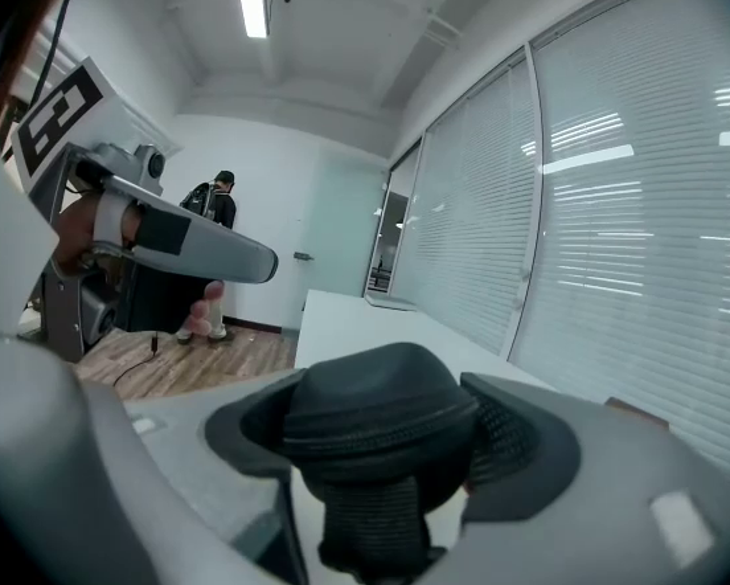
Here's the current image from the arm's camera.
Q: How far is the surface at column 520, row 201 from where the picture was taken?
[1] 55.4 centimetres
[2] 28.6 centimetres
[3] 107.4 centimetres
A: 1
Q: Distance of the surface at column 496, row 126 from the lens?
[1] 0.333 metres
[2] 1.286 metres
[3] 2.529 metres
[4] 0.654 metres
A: 4
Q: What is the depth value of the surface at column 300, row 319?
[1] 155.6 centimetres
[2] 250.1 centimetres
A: 2
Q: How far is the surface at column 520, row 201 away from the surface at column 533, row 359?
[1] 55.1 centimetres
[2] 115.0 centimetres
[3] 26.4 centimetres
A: 1
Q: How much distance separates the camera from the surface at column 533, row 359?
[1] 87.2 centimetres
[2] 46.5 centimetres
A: 2
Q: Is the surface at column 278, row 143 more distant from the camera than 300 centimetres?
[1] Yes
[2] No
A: 2
